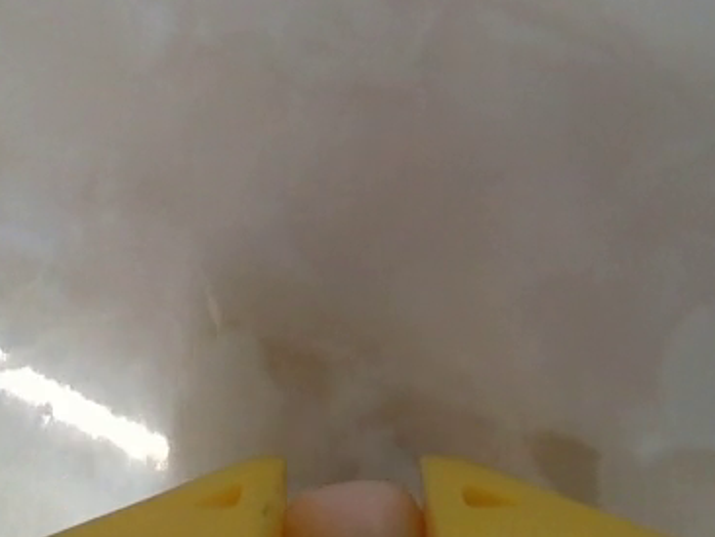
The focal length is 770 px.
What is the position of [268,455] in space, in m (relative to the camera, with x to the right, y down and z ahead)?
(-0.011, 0.024, 0.101)

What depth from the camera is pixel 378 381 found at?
0.321 ft

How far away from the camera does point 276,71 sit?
8.9cm

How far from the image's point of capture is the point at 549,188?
0.300 ft

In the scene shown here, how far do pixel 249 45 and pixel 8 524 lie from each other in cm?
7.1

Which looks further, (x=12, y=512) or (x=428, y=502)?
(x=12, y=512)

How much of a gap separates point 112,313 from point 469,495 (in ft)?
0.158

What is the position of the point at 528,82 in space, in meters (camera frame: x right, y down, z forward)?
(0.020, -0.022, 0.088)

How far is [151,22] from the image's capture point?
0.287ft

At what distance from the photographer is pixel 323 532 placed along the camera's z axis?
0.294ft

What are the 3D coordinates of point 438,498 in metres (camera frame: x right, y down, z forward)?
(0.008, 0.024, 0.081)

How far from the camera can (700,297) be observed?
0.095 meters

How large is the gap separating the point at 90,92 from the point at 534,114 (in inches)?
2.07

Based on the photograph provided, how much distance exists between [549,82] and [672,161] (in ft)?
0.057

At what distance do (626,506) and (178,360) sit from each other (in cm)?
6.0

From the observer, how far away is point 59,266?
0.312 feet

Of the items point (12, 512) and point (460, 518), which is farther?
point (12, 512)

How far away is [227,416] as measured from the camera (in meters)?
0.100

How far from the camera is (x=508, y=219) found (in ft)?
0.304
